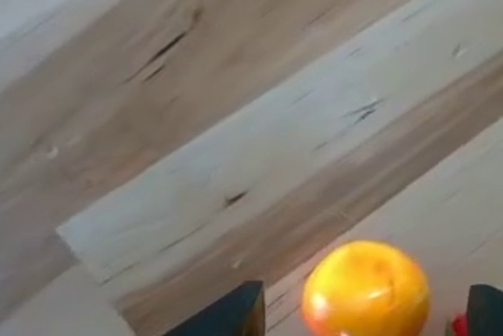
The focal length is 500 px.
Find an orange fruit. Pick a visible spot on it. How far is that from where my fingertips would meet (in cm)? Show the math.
Where the fingertips would meet: at (365, 309), depth ≈ 11.0 cm
Orange fruit: at (365, 293), depth ≈ 11.6 cm
Forward = object depth - fingertip depth = 11.6 - 11.0 = 0.6 cm
Right of the fingertips ≈ 0.1 cm
Down from the fingertips ≈ -0.2 cm
Straight-line distance = sqrt(forward^2 + right^2 + down^2) = sqrt(0.6^2 + 0.1^2 + (-0.2)^2) = 0.6 cm
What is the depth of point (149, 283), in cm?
12.6
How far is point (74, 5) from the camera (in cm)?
11.9
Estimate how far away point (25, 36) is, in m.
0.116
